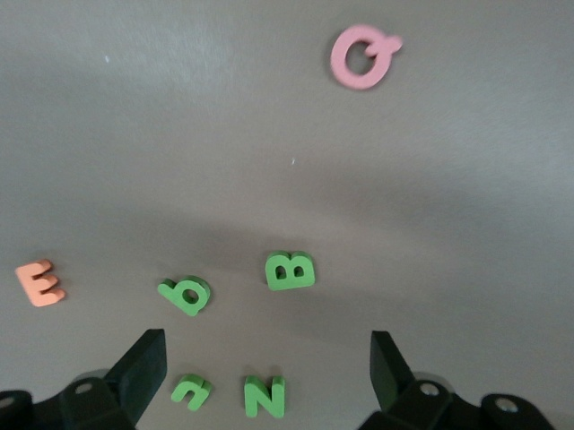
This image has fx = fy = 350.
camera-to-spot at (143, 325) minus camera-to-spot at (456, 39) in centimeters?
6.0cm farther.
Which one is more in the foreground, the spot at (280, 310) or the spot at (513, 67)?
The spot at (513, 67), I think.
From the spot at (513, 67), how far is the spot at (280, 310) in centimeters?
Around 20.9cm.
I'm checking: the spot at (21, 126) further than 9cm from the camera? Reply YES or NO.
YES.
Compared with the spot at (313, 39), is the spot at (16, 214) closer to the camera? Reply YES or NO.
NO.
